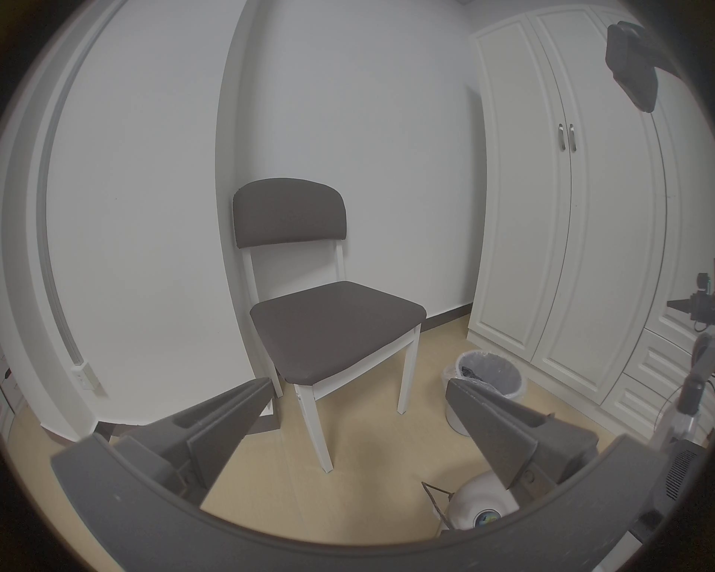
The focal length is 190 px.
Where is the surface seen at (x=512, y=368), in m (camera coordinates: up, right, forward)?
(-0.273, 0.512, 0.503)

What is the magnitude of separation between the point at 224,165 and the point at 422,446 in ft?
3.278

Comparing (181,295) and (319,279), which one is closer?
(181,295)

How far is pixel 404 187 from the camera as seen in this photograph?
32.08 inches

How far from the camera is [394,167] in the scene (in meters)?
0.764

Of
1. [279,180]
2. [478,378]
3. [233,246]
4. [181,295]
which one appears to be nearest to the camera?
[181,295]

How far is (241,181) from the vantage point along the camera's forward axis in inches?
21.49

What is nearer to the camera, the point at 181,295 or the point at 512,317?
the point at 181,295

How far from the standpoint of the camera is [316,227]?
621mm

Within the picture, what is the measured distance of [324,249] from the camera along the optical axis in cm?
74.2

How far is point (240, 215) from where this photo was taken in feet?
1.523

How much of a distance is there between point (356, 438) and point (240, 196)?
32.65 inches

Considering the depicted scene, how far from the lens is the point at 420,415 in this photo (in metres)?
0.619

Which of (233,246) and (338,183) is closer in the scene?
(233,246)

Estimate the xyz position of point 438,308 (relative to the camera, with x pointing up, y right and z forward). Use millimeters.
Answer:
(-144, 513, 1170)

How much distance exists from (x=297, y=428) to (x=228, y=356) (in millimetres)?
370

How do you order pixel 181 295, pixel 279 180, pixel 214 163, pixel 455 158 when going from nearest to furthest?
pixel 214 163
pixel 181 295
pixel 279 180
pixel 455 158

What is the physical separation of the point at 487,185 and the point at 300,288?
989 millimetres

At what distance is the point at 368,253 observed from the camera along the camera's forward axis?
840mm

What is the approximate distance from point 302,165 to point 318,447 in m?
0.858

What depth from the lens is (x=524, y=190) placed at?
60.1cm

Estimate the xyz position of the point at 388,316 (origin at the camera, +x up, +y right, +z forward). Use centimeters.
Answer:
(-7.3, 7.4, 45.5)

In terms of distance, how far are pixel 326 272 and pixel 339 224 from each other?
0.663 feet
